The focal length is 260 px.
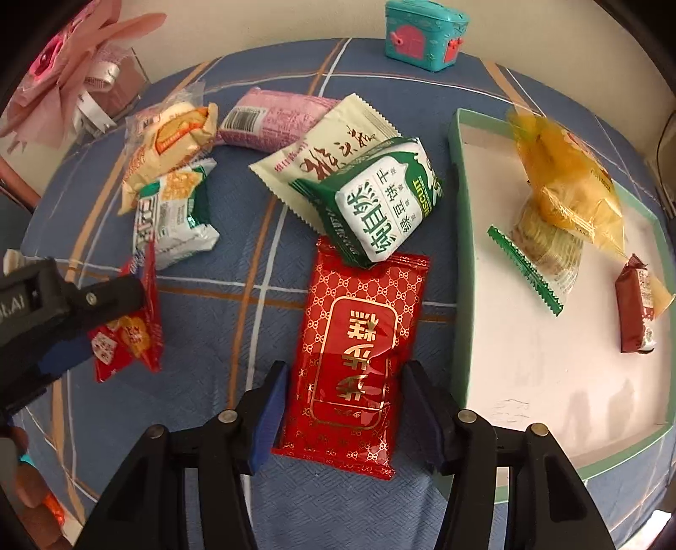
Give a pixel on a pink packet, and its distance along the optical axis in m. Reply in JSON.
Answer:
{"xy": [275, 116], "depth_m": 0.135}

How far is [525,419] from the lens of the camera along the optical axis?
10.8 centimetres

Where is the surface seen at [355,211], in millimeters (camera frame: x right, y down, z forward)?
(5, -35, 101)

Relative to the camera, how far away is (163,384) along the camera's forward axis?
0.124 meters

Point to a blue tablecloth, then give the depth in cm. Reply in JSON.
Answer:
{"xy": [262, 203], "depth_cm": 15.1}

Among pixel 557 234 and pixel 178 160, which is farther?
pixel 178 160

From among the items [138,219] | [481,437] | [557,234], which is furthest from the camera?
[138,219]

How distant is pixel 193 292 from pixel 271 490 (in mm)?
122

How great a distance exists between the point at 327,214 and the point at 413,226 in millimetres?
45

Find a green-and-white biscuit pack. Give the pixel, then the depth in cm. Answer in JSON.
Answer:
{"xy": [380, 207], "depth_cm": 10.6}

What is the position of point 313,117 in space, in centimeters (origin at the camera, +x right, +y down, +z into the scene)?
(-1.8, -11.3, 13.4)

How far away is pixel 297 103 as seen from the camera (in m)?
0.133

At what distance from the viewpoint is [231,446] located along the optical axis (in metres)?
0.065

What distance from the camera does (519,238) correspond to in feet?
0.394

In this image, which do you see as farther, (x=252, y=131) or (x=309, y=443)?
(x=252, y=131)

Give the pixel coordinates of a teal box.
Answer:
(424,36)

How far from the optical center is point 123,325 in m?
0.095

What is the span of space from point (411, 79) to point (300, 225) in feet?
0.663

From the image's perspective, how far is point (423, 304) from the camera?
12.9cm

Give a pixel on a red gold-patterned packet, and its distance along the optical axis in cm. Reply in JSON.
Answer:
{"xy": [359, 360], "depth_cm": 11.6}

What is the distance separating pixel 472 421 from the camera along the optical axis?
0.071 metres

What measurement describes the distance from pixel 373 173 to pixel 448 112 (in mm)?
145
